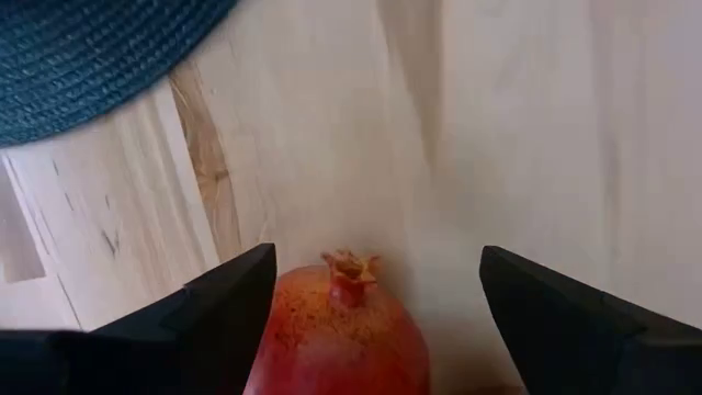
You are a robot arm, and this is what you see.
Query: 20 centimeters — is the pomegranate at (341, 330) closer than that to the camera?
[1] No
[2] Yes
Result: 2
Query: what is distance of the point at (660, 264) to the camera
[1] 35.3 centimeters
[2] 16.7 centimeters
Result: 2
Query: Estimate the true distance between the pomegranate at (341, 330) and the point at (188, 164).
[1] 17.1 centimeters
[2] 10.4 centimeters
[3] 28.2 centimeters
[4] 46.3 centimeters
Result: 2
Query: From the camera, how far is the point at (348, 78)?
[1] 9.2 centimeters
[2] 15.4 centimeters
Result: 2
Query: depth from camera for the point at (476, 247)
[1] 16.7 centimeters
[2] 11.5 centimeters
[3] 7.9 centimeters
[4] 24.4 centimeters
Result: 1
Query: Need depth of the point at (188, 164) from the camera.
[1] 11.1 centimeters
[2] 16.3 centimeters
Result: 2
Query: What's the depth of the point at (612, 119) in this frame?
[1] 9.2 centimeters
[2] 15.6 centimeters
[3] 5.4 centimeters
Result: 2
